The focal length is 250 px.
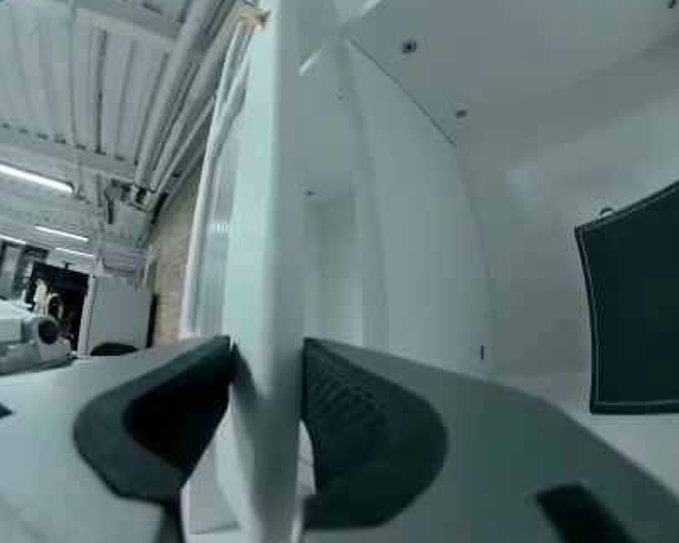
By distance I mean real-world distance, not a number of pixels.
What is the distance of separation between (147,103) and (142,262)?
197.3 cm

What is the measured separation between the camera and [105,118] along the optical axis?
4.431ft

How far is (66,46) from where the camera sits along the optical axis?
1.973 ft

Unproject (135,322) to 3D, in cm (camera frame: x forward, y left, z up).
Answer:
(168.8, 162.9, -51.0)

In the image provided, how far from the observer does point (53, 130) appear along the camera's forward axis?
1.22 metres

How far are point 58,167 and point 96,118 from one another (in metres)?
1.14

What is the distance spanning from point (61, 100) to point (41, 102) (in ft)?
0.83

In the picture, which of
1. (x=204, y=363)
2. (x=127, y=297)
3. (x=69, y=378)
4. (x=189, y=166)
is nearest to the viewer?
(x=69, y=378)

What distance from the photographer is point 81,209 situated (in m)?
2.66

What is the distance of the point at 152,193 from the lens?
200.7 cm

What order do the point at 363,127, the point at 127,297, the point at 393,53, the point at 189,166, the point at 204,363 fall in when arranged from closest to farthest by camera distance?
the point at 204,363, the point at 363,127, the point at 393,53, the point at 127,297, the point at 189,166

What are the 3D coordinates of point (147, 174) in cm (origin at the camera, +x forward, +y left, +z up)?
(177.3, 174.4, 85.2)

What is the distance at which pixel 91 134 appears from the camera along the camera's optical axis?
4.733ft

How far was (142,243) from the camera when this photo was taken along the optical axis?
11.665 ft

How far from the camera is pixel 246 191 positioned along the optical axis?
0.363 feet

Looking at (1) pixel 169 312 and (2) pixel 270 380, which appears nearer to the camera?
(2) pixel 270 380

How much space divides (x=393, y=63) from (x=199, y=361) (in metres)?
0.28

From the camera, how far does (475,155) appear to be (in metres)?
0.32

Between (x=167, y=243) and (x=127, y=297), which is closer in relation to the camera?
(x=127, y=297)

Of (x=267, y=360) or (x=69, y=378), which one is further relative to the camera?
(x=267, y=360)

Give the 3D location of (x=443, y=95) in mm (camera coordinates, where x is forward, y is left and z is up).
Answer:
(246, -129, 187)

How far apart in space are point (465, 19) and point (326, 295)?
440mm
